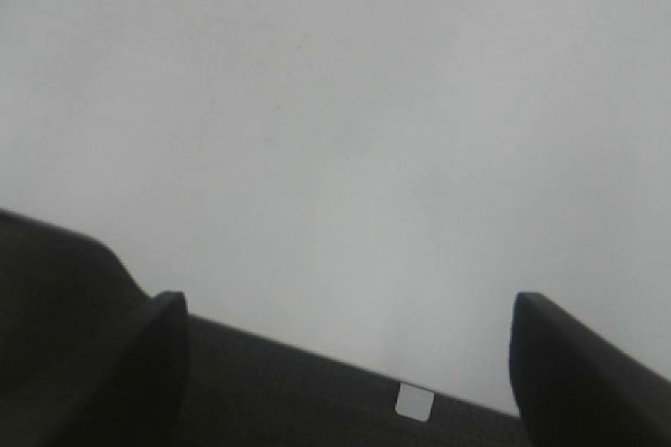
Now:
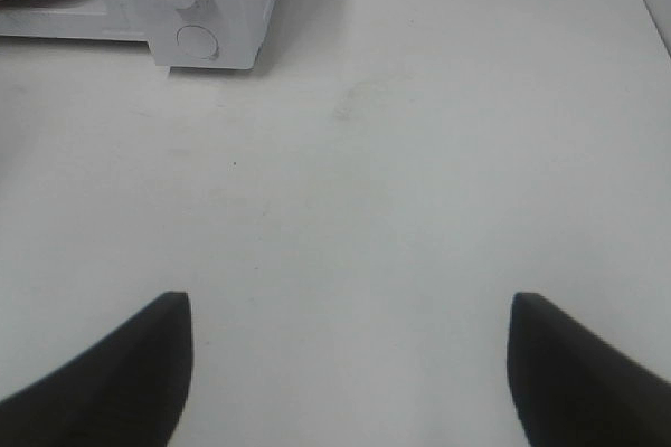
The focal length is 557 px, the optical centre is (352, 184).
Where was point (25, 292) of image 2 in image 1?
[21, 64]
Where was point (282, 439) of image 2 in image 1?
[264, 280]
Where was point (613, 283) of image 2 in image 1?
[641, 209]
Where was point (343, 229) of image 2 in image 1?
[373, 81]
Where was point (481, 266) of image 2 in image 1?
[509, 158]
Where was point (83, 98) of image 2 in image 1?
out of view
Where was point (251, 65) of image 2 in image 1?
out of view
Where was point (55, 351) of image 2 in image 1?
[47, 136]
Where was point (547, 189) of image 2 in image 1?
[607, 89]
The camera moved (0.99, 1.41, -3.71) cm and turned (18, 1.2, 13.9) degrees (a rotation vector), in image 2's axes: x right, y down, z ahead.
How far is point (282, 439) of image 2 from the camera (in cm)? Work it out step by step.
In image 1: (264, 280)
Lens distortion: small
Corrected for the turn = (264, 280) rotated by (-18, -1.2, -13.9) degrees = (293, 500)
Disparity in y = 500 - 439 = 61 px
Pixels from centre = 500 - 184 = 316 px
Depth = (focal length × move down - pixels from centre × move ahead) / disparity = (557 × 1.41 - 316 × (-3.71)) / 61 = (785.37 - (-1172.36)) / 61 = 1957.73 / 61 = 32.1 cm
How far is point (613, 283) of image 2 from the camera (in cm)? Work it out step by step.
In image 1: (641, 209)
Lens distortion: small
Corrected for the turn = (641, 209) rotated by (-18, -1.2, -13.9) degrees = (658, 316)
Disparity in x = 658 - 613 = 45 px
Pixels from centre = 658 - 352 = 306 px
Depth = (focal length × move right - pixels from centre × move ahead) / disparity = (557 × 0.99 - 306 × (-3.71)) / 45 = (551.43 - (-1135.26)) / 45 = 1686.69 / 45 = 37.5 cm
